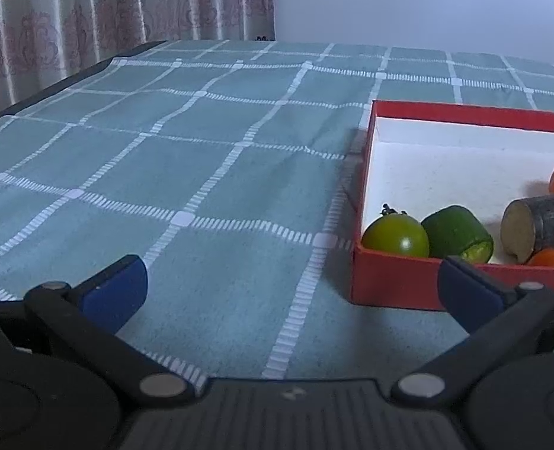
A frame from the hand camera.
In terms of distance to the camera, between the spot at pixel [233, 266] and the spot at pixel [386, 240] the larger belongs to the spot at pixel [233, 266].
The camera sees the spot at pixel [301, 17] at a depth of 122.0 cm.
Going straight from the spot at pixel [386, 240] to the spot at pixel [410, 0] covers 107.4 cm.
The distance from the spot at pixel [301, 17] to the spot at pixel [115, 362] is 132.1 cm.
The distance from the camera to the spot at pixel [388, 93] minus the distance to the spot at pixel [519, 304] comes out to 34.9 cm.
The z-distance from the camera to the spot at pixel [410, 0] is 102.8 cm.
Going straight from the spot at pixel [388, 93] to the spot at pixel [519, 304] covers 38.7 cm.
